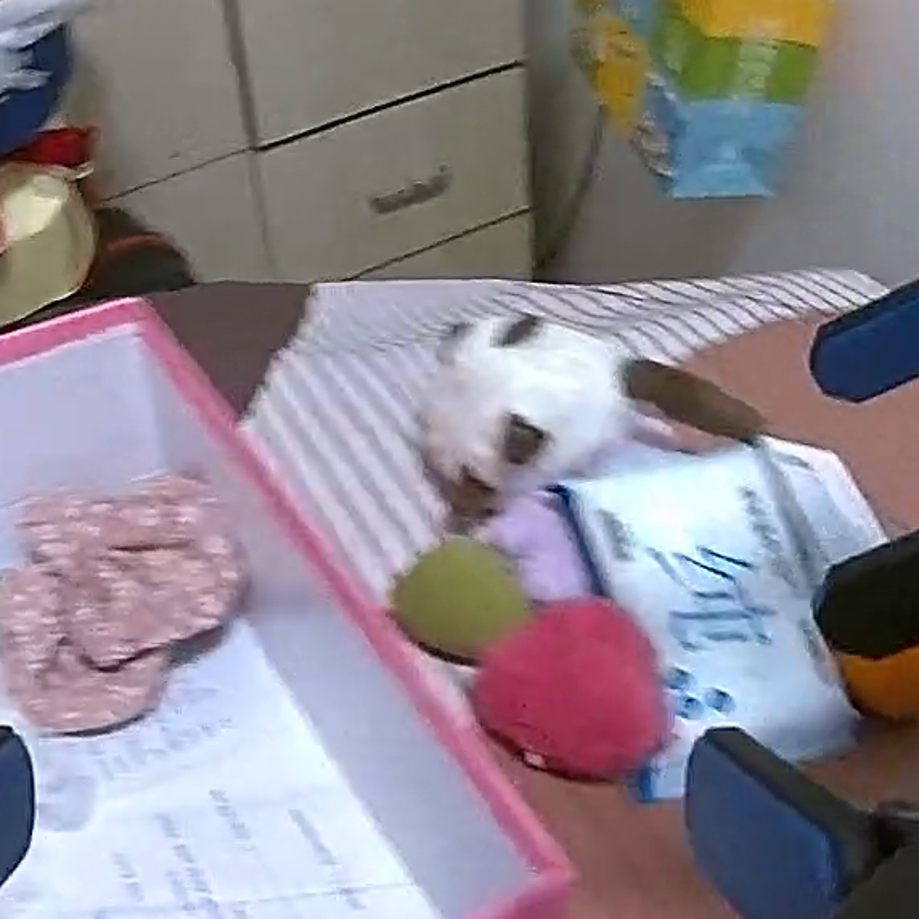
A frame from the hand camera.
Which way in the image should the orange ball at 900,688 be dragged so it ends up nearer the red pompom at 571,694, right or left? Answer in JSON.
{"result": "left"}

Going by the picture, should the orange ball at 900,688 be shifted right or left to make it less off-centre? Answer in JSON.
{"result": "left"}

